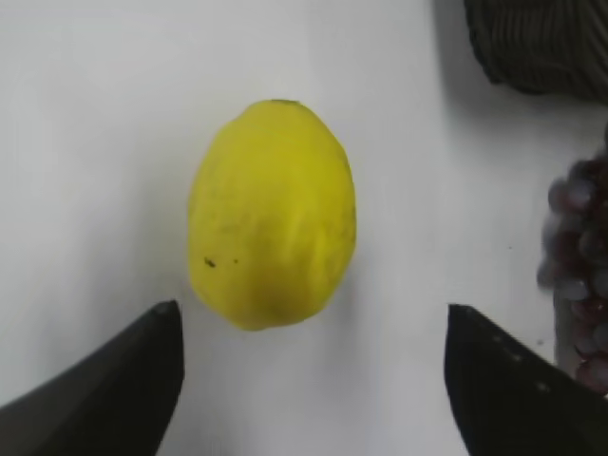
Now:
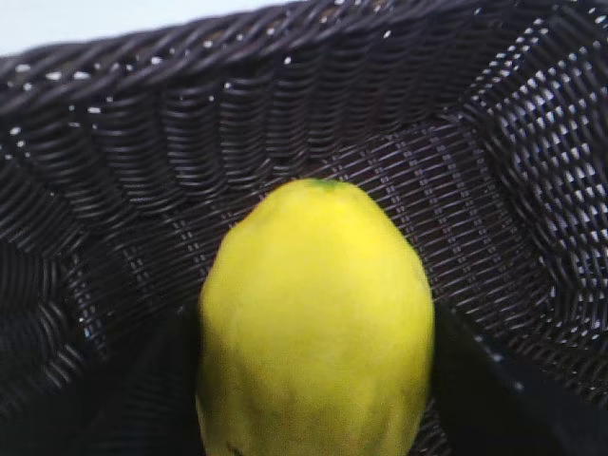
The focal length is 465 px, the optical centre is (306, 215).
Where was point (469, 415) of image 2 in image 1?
on the gripper
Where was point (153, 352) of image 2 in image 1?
on the gripper
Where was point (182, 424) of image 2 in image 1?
on the gripper
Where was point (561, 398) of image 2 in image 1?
on the gripper
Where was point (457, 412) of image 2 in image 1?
on the gripper
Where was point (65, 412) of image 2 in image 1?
on the gripper
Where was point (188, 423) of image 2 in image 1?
on the gripper
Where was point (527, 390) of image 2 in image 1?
on the gripper
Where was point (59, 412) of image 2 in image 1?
on the gripper
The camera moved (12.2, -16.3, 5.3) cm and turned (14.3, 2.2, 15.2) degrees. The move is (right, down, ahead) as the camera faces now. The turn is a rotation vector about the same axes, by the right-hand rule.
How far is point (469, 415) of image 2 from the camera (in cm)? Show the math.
In image 1: it moves with the camera, so can't triangulate
Depth by eye ~ 9.5 cm
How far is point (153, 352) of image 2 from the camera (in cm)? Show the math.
In image 1: it moves with the camera, so can't triangulate
Depth by eye ~ 9.2 cm
